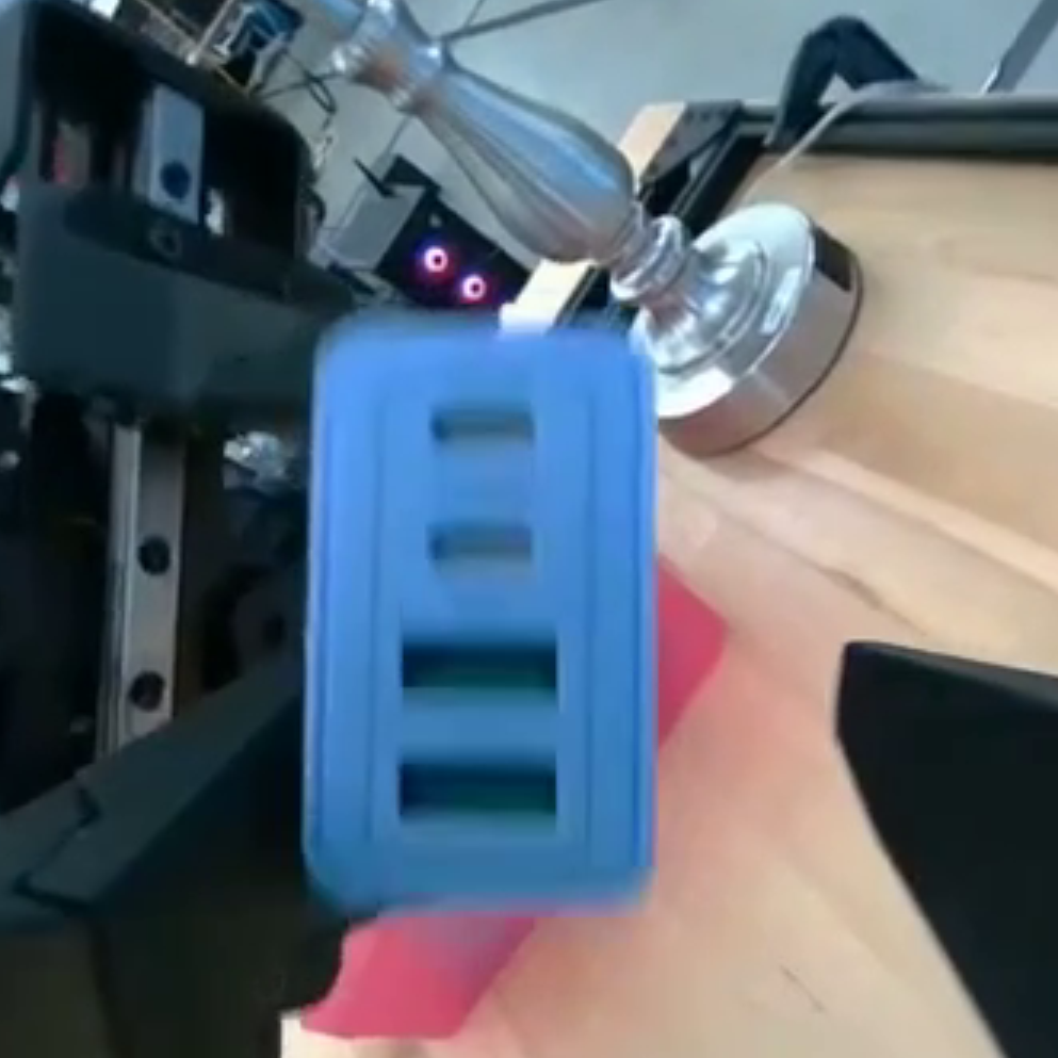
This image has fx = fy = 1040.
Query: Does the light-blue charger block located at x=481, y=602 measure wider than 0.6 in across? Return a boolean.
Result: True
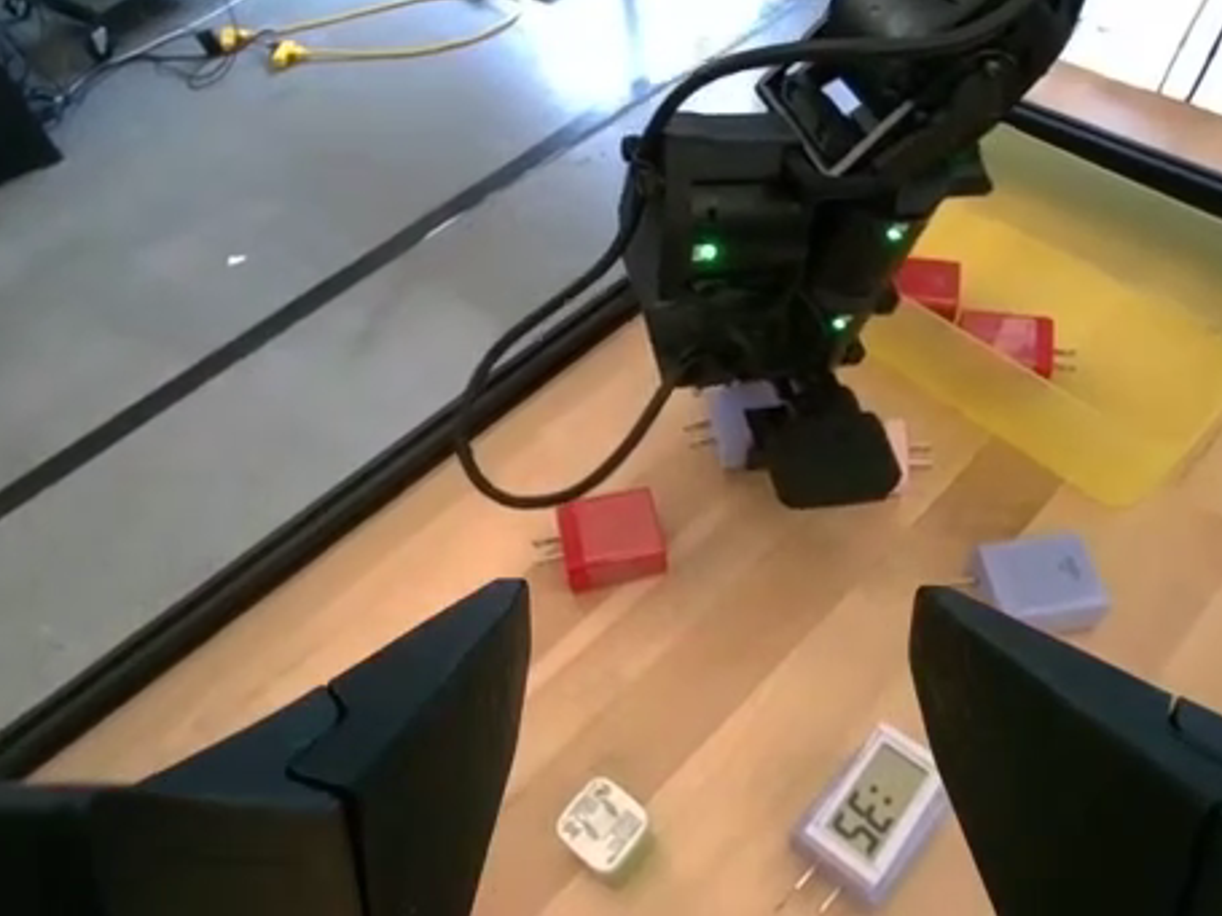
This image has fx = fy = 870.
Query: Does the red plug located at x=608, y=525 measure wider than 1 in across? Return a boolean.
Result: True
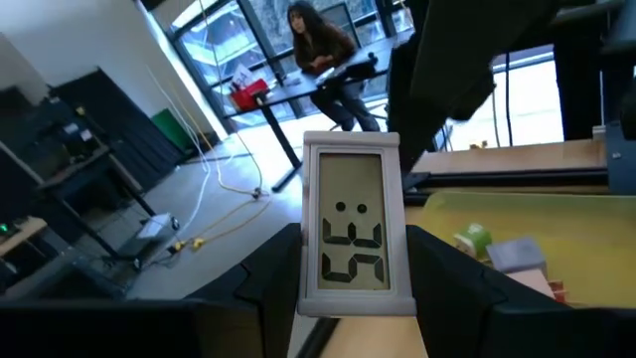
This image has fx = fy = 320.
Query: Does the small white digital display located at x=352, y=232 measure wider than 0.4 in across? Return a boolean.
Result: True
